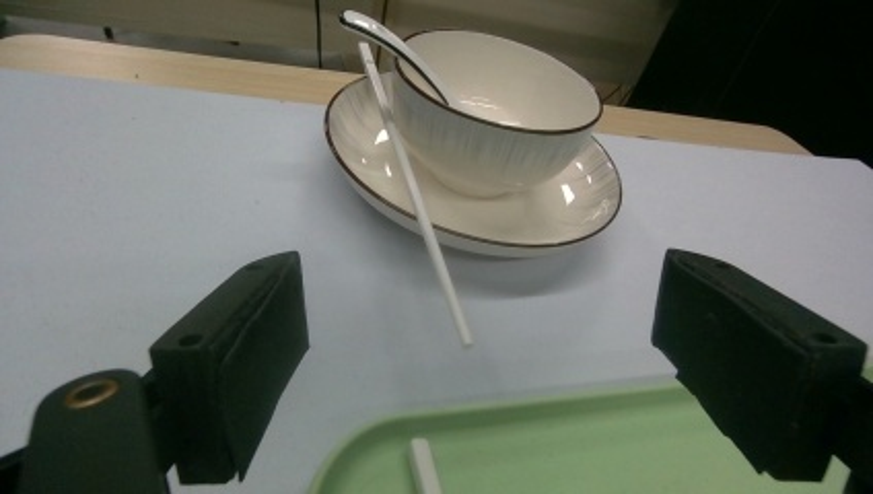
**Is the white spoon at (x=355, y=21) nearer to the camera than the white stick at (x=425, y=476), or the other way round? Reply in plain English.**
In this photo, of the white stick at (x=425, y=476) and the white spoon at (x=355, y=21), the one closer to the camera is the white stick.

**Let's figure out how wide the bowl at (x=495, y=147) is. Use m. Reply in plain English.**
The true width of the bowl at (x=495, y=147) is 0.100 m.

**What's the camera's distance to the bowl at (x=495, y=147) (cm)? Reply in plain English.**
The depth of the bowl at (x=495, y=147) is 20.9 cm.

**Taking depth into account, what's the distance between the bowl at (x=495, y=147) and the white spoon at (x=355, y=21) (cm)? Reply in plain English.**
As the crow flies, the bowl at (x=495, y=147) to the white spoon at (x=355, y=21) is 9.1 cm.

